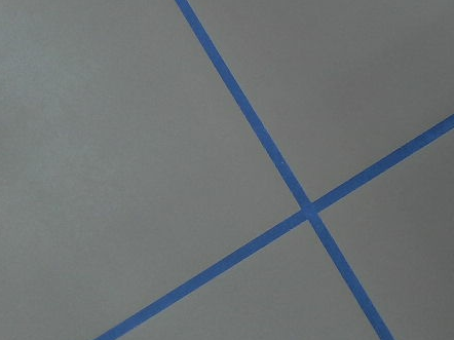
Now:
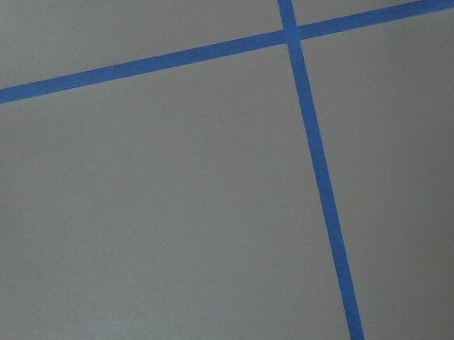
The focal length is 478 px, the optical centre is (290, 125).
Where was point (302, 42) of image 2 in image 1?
[319, 214]
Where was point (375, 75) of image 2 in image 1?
[388, 220]
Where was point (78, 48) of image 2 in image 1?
[154, 279]
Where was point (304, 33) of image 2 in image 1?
[318, 206]
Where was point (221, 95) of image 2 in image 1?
[271, 279]
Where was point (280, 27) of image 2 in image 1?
[298, 208]
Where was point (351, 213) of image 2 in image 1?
out of view
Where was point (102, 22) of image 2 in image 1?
[165, 252]
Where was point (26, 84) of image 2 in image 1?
[125, 320]
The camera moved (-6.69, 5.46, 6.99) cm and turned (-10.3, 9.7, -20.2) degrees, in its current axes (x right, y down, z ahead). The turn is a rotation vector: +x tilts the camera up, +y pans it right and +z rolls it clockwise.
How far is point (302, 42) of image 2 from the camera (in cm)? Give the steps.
In image 1: (319, 214)
Lens distortion: small
With the camera's turn undone = (319, 214) rotated by (10.3, -9.7, 20.2) degrees = (222, 119)
Disparity in x = 222 - 302 = -80 px
Pixels from centre = 222 - 290 = -68 px
Depth = (focal length * move right - pixels from centre * move ahead) / disparity = (478 * (-6.69) - (-68) * 6.99) / (-80) = (-3197.82 - (-475.32)) / (-80) = -2722.5 / (-80) = 34.0 cm
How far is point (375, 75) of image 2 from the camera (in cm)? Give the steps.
In image 1: (388, 220)
Lens distortion: small
With the camera's turn undone = (388, 220) rotated by (10.3, -9.7, 20.2) degrees = (283, 147)
Disparity in x = 283 - 375 = -92 px
Pixels from centre = 283 - 290 = -7 px
Depth = (focal length * move right - pixels from centre * move ahead) / disparity = (478 * (-6.69) - (-7) * 6.99) / (-92) = (-3197.82 - (-48.93)) / (-92) = -3148.89 / (-92) = 34.2 cm
